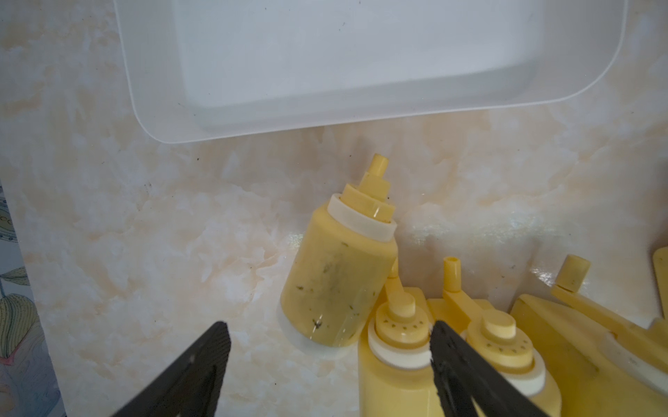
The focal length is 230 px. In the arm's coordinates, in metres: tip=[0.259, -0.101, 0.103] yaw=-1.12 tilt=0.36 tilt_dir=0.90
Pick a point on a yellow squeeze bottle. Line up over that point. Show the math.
Yellow squeeze bottle: at (336, 281)
Going straight down, the gripper lands at: (334, 323)
Gap right in the picture ≈ 0.001 m
Gap up in the picture ≈ 0.018 m
Picture right, in the arm's axes = (cos(yaw), sin(yaw)) = (cos(-1.12), sin(-1.12)) = (0.436, -0.900)
Picture up, in the arm's axes = (-sin(yaw), cos(yaw)) = (0.900, 0.436)
Move = gap right × picture right + gap up × picture up = 0.001 × (0.436, -0.900) + 0.018 × (0.900, 0.436) = (0.017, 0.007) m
New position = tip + move = (0.259, -0.101) + (0.017, 0.007) = (0.276, -0.094) m
Length of the move = √(0.017² + 0.007²) = 0.018 m
Lined up already (within 0.02 m)? 0.018 < 0.02, so yes
